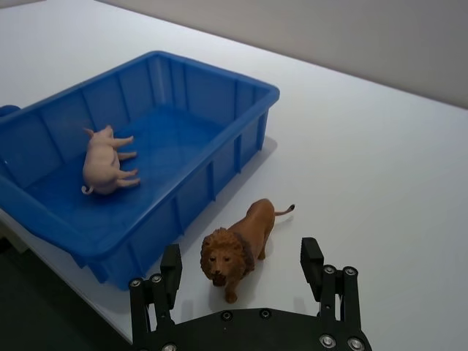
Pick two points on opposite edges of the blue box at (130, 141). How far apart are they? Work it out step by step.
Physical size ≈ 18.0 cm
Endpoints: (72, 87), (203, 208)
Size in pixels = √((203 - 72)² + (208 - 87)²) = 178 px
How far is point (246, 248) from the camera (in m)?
0.18
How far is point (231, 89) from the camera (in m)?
0.33
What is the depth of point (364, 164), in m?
0.33
